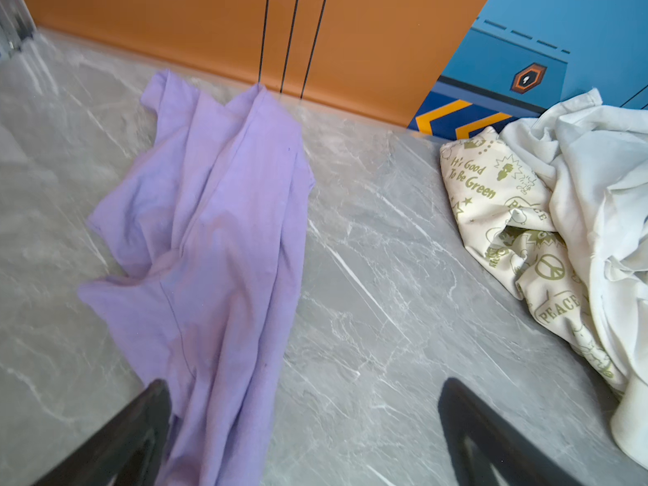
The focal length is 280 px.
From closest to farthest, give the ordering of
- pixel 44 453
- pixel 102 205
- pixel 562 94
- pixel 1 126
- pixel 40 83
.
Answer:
pixel 44 453
pixel 102 205
pixel 1 126
pixel 40 83
pixel 562 94

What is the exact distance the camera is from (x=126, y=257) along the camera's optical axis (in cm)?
24.9

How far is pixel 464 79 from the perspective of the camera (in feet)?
1.469

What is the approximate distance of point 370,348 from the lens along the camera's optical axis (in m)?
0.288

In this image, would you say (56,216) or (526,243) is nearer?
(56,216)

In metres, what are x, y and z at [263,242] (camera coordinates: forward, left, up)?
(0.259, 0.058, 0.001)

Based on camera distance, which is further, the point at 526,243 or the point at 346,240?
the point at 526,243

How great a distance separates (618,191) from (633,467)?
27.8cm

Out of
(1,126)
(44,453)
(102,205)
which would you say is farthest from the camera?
(1,126)

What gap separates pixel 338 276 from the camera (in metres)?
0.314

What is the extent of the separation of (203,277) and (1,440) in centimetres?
16.2

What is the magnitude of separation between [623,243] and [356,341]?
30.3 cm

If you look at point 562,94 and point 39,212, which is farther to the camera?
point 562,94

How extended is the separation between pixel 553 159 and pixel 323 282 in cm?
37.5

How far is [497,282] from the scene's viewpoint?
0.382 m

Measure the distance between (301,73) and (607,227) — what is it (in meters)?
0.432

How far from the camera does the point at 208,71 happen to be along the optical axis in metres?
0.429

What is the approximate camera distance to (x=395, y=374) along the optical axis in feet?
0.931

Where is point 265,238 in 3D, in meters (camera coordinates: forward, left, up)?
(0.260, 0.057, 0.004)

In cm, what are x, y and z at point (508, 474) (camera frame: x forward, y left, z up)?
(7.1, -4.5, -5.3)

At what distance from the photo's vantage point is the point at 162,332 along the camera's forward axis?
0.675ft

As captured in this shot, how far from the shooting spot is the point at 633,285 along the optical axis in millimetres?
303

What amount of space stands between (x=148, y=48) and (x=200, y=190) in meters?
0.302
